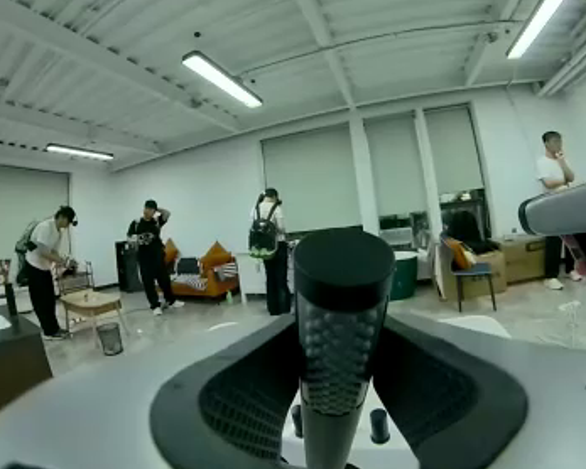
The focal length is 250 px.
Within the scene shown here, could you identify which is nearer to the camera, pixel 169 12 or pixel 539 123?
pixel 169 12

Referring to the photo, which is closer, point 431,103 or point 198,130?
point 431,103

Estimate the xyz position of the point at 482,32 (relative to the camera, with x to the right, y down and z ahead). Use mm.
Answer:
(1914, -2050, 1671)

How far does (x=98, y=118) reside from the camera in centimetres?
313.5

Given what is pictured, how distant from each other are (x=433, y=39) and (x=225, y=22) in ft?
6.929

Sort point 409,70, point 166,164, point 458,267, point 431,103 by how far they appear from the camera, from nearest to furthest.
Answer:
point 458,267 < point 409,70 < point 431,103 < point 166,164

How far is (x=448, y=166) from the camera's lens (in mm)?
3120

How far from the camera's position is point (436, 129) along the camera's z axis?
3115mm

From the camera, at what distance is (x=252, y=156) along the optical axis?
412.1 cm

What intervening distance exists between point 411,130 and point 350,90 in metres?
1.139

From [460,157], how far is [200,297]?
4586 millimetres

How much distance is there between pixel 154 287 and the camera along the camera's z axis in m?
3.536

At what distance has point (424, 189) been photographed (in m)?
3.294

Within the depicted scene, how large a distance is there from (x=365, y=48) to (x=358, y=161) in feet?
5.309

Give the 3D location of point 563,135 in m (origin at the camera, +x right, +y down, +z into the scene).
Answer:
(3.852, -1.286, 2.261)

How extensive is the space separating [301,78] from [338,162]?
1386 millimetres

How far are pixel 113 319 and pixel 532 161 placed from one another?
6162mm

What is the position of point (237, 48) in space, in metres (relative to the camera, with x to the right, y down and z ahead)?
(-0.606, -1.792, 2.096)

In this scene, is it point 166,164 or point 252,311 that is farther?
point 166,164

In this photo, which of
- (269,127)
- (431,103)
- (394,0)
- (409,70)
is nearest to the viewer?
(394,0)

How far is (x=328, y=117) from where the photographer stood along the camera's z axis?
3.581m

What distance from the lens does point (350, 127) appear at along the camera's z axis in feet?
11.426

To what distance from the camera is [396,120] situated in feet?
10.927
